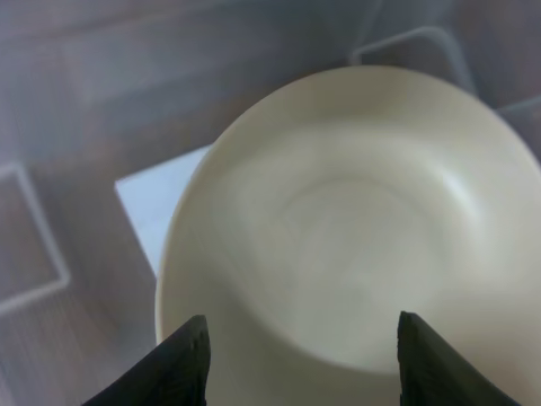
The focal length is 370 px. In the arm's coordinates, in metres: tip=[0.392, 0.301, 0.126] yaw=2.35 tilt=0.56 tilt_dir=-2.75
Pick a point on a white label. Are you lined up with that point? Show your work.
White label: pixel (152, 209)
Going straight down, the gripper lands at: (246, 276)
Offset right in the image: about -0.056 m
Offset up in the image: about 0.040 m
Image right, in the arm's axes = (cos(yaw), sin(yaw)) = (cos(2.35), sin(2.35)) = (-0.703, 0.711)
Image up, in the arm's axes = (-sin(yaw), cos(yaw)) = (-0.711, -0.703)
Move = offset right * image right + offset up * image up = -0.056 * (-0.703, 0.711) + 0.040 * (-0.711, -0.703) = (0.011, -0.068) m
New position = tip + move = (0.392, 0.301) + (0.011, -0.068) = (0.403, 0.233) m
Length of the move = sqrt(0.011^2 + (-0.068)^2) = 0.069 m
Lined up (within 0.02 m)? 0.069 >= 0.02, so no
